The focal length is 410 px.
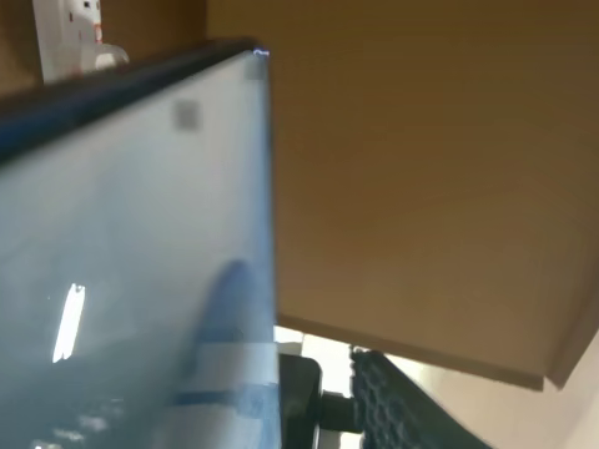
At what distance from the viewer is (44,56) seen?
0.335 metres

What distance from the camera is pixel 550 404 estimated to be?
2918mm

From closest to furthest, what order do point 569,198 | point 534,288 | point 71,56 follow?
point 71,56
point 569,198
point 534,288

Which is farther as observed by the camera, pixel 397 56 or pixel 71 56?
pixel 397 56

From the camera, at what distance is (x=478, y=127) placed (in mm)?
682

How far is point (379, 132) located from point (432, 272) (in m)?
0.300

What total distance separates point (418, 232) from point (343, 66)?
1.096 ft

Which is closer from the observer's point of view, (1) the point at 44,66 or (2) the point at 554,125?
(1) the point at 44,66

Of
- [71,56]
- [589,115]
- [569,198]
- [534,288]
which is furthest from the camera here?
[534,288]

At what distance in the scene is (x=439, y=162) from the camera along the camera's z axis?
0.717 meters

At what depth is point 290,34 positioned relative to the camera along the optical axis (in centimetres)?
68.1

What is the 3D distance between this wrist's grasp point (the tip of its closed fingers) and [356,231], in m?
0.720

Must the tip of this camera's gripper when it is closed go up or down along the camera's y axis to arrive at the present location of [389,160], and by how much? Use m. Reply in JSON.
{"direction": "up", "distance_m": 0.149}

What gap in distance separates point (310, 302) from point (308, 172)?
0.304m

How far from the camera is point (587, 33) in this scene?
607mm

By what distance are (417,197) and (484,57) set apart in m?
0.249

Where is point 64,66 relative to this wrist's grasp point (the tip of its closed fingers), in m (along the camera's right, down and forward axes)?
(-0.193, -0.167, 0.235)

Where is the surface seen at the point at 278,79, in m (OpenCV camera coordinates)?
(-0.037, -0.256, 0.713)

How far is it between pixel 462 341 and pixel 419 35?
61.6 centimetres

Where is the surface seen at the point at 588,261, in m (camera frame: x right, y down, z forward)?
(0.516, 0.066, 0.738)

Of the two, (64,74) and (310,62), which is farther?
(310,62)

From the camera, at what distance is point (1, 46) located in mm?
296

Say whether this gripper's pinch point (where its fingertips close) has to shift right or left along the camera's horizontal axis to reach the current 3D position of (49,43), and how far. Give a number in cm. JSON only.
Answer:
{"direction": "left", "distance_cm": 20.6}

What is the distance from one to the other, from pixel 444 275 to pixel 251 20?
0.593m

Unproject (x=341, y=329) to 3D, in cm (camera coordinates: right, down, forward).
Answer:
(9.4, 23.9, 92.5)

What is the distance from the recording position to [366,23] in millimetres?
652

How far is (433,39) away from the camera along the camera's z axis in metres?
0.644
